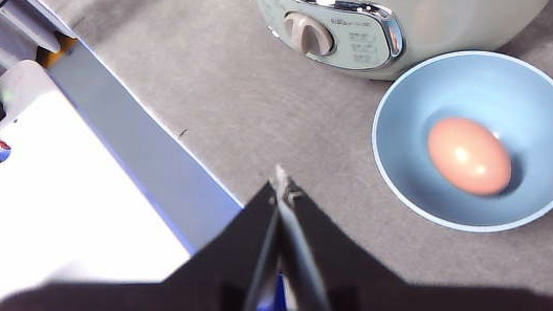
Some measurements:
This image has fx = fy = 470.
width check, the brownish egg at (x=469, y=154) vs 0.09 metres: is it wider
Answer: no
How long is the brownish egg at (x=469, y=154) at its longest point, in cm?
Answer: 5.9 centimetres
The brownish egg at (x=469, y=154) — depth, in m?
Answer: 0.304 metres
